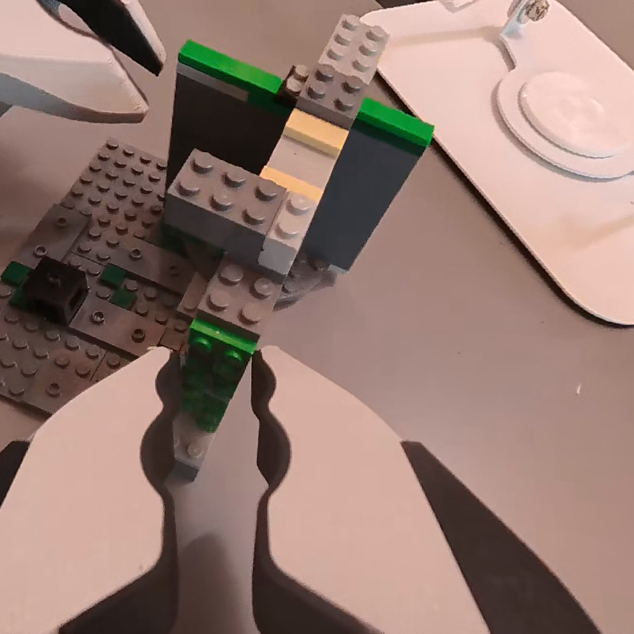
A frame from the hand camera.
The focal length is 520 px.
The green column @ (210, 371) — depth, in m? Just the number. 0.131
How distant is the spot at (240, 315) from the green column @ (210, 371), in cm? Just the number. 2.1
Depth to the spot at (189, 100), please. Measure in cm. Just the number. 17.1
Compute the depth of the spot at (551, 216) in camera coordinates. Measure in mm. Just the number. 290
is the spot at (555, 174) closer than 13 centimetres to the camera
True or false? false
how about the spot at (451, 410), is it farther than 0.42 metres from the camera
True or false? false
